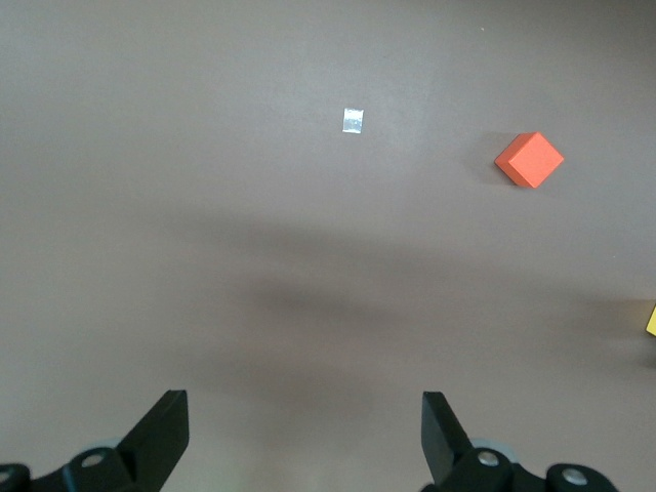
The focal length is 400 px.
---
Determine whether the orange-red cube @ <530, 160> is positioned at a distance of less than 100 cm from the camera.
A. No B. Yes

B.

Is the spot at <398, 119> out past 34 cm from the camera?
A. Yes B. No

A.

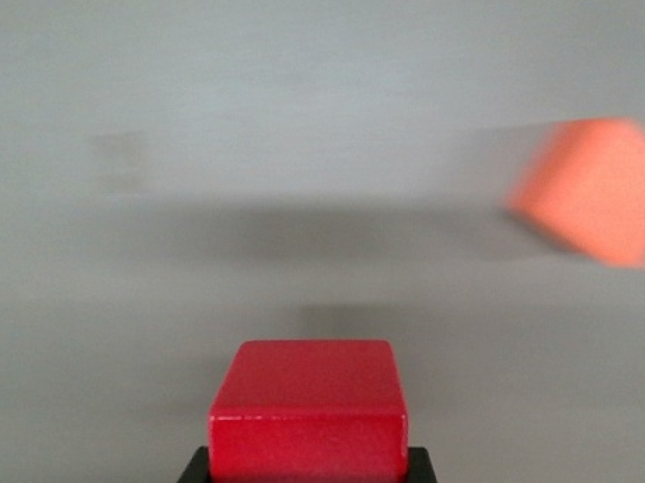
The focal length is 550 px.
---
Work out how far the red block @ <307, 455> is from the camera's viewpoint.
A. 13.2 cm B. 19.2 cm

A.

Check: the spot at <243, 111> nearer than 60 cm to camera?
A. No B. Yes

B.

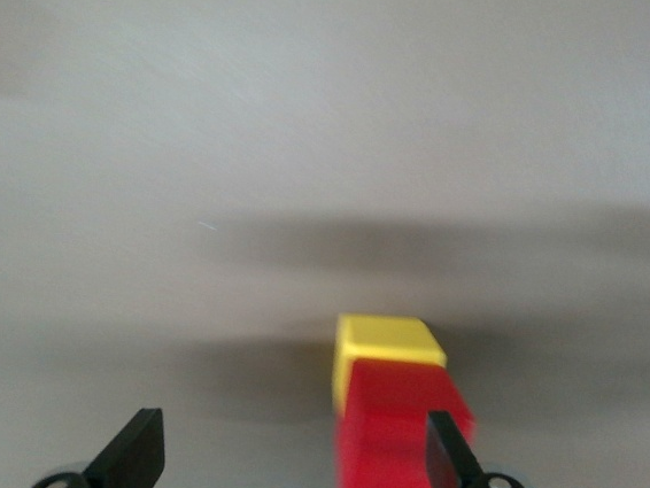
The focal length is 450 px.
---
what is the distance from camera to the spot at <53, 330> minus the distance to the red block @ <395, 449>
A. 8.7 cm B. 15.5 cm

A.

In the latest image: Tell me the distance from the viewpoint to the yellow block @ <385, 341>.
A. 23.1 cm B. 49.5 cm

A.

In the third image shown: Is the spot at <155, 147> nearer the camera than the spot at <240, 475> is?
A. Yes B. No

A.

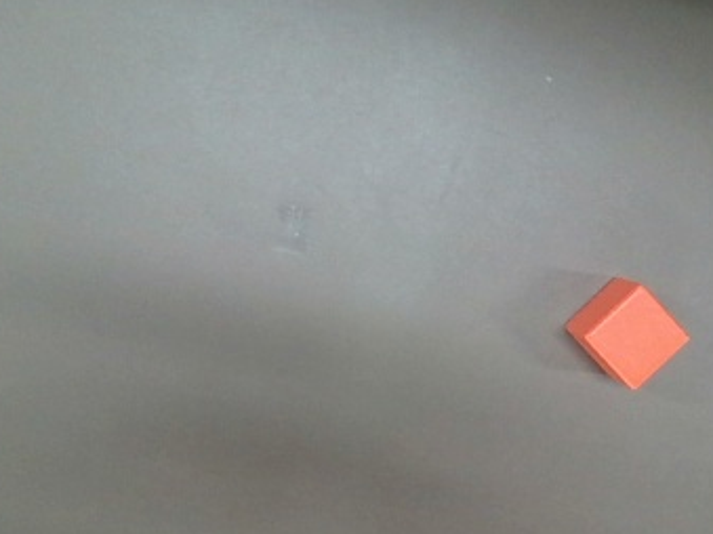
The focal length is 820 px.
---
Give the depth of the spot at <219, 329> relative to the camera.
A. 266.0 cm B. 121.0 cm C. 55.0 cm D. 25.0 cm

C.

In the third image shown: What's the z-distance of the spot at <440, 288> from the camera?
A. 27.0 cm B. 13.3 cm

A.

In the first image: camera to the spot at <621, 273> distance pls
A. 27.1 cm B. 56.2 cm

B.

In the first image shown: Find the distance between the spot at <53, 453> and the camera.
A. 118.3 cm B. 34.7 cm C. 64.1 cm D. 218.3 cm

C.

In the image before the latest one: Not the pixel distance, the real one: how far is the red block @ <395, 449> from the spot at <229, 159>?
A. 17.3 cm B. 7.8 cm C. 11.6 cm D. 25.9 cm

A.

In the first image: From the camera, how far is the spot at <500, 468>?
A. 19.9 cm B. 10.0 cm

B.

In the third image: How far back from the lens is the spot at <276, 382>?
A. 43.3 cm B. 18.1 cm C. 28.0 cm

C.

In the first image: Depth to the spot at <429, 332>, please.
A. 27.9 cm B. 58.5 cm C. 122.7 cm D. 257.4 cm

B.

